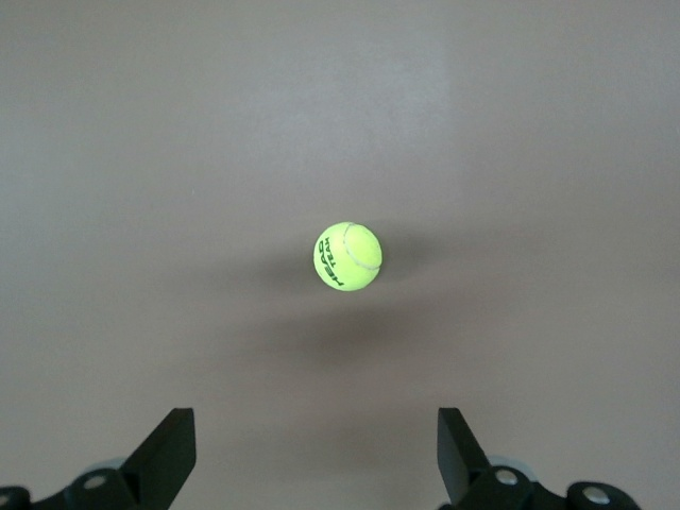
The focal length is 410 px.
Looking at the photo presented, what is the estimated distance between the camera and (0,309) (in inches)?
17.55

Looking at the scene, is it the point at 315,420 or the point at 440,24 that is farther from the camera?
the point at 315,420

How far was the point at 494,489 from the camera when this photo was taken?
99 millimetres

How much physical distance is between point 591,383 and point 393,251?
0.272 meters

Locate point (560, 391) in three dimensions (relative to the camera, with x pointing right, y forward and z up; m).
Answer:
(0.246, 0.462, -0.149)

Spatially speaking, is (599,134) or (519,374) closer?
(599,134)

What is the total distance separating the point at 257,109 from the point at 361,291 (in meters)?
0.212

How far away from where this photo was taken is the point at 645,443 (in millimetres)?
475

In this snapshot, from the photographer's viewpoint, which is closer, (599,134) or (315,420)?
(599,134)

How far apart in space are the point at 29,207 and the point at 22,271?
0.230 ft

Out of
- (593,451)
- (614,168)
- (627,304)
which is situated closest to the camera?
(614,168)

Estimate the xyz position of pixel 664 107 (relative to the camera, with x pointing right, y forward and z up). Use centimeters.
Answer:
(31.6, 40.2, 15.0)

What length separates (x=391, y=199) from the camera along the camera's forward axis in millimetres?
421

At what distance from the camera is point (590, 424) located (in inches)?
18.50

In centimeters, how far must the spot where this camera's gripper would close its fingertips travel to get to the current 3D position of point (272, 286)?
28.5

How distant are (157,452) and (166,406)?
0.393 m

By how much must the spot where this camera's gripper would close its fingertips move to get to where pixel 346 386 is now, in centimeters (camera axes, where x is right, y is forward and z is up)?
(1.4, 29.8, -8.0)

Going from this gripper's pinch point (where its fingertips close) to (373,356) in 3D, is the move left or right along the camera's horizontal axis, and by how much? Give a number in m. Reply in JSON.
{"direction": "right", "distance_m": 0.044}

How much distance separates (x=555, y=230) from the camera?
42.6 centimetres

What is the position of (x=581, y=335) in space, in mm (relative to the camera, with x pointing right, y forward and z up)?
(262, 449, -83)

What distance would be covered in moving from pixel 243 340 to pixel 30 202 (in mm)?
263

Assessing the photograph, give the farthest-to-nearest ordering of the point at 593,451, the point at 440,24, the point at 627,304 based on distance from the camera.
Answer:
the point at 593,451
the point at 627,304
the point at 440,24

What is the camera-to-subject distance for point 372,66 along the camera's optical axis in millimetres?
396

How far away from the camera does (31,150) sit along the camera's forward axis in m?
0.412

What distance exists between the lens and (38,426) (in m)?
0.474

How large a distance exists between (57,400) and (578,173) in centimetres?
62.0

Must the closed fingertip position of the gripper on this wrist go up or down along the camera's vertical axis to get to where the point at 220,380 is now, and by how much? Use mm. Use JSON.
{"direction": "down", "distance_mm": 74}
